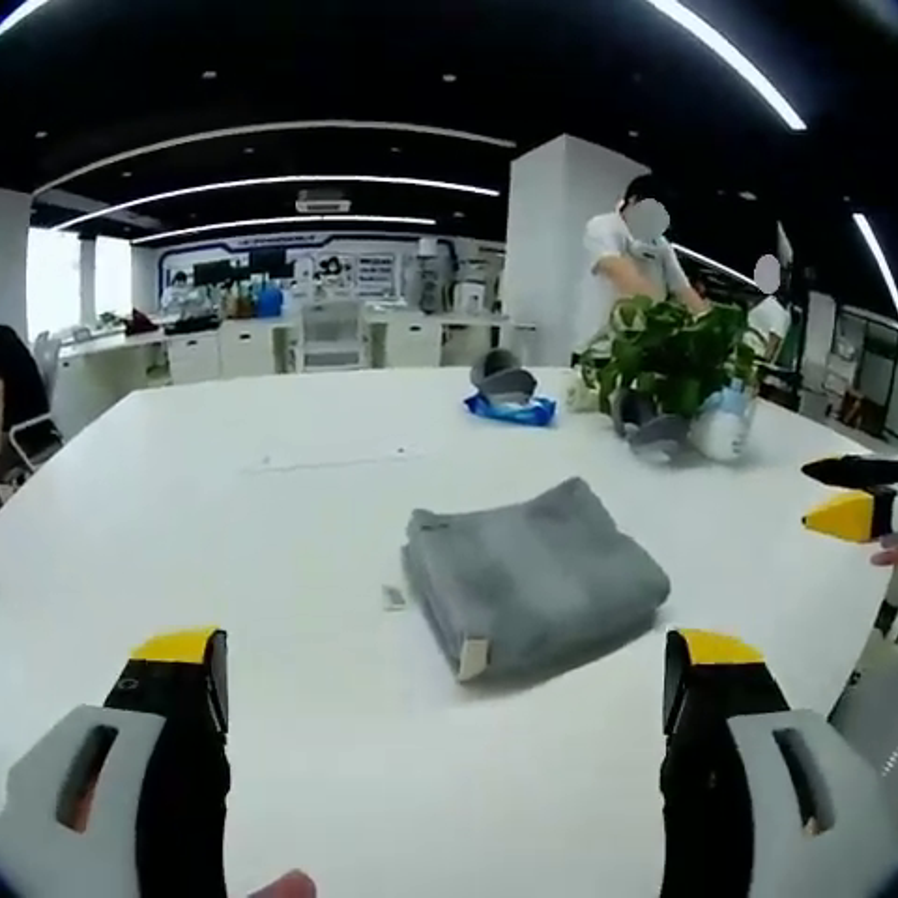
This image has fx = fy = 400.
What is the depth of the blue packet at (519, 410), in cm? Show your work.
Real span ≈ 17.2 cm
Edge pixels: (466, 407), (554, 412)
Span in pixels = sqrt((554 - 466)^2 + (412 - 407)^2) = 88 px
Depth = focal length * real span / span in pixels = 400 * 17.2 / 88 = 78.2 cm
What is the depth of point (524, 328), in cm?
312.3
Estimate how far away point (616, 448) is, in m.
0.664
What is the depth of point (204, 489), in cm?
43.6
